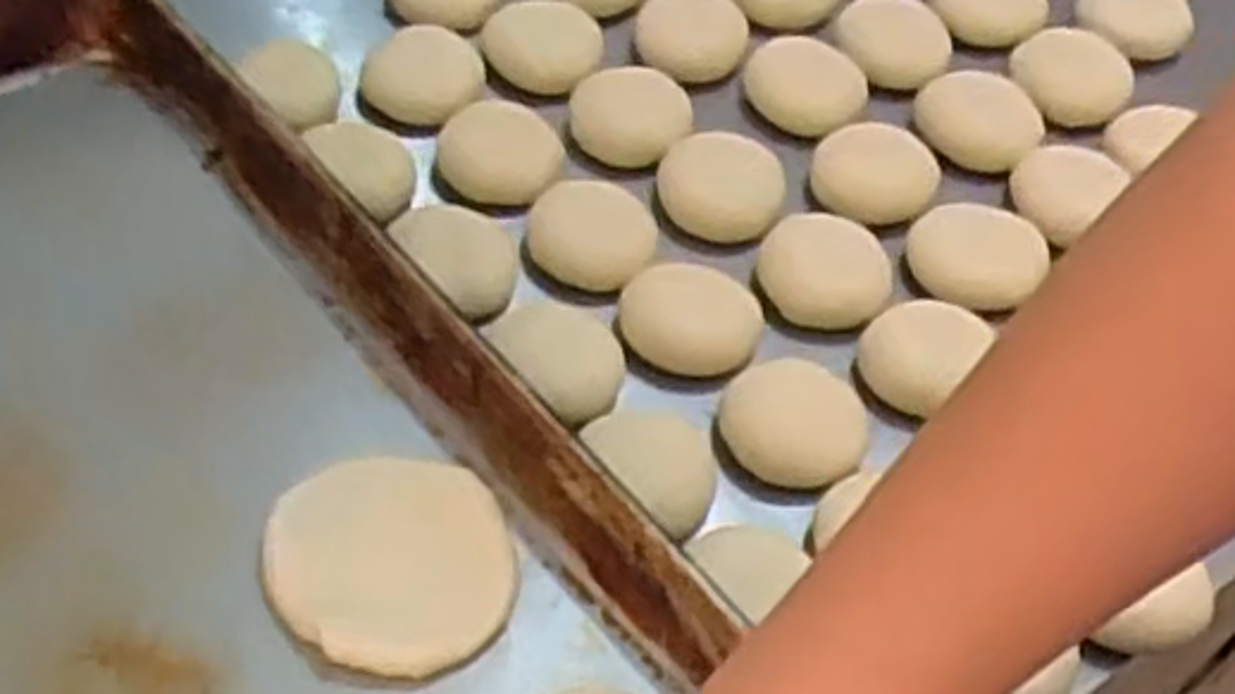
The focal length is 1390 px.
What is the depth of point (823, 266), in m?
0.68
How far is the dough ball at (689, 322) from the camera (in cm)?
67.4
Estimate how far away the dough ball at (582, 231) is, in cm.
70.3
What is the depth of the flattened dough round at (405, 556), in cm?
55.2
